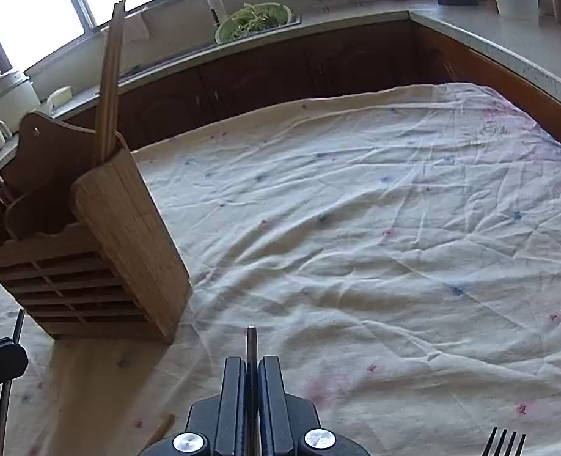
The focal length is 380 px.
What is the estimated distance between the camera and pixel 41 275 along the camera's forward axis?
9.31 inches

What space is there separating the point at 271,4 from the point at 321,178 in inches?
48.83

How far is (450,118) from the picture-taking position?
1.388ft

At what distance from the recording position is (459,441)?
157 mm

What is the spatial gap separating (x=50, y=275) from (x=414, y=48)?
1.20 m

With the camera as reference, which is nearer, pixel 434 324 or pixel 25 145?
pixel 434 324

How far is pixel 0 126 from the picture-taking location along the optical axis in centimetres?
125.2

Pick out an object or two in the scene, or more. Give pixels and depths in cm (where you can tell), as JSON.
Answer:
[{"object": "curved tap", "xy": [216, 3], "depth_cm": 138.3}, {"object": "grey countertop", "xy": [545, 53]}]

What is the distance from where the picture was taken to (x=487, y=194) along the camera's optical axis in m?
0.30

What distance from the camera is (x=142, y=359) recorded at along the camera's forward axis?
257mm

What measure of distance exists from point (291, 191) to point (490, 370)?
26.0cm

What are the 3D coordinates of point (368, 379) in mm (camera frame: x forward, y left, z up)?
(204, -53, -87)

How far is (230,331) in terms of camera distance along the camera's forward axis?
261 millimetres

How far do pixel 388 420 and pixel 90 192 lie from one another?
214 mm

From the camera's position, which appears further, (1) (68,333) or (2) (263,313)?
(1) (68,333)

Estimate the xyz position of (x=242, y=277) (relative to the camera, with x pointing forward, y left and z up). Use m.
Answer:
(0.301, 0.031, -0.040)

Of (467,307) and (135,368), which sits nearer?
(467,307)

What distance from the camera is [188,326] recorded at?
10.78 inches
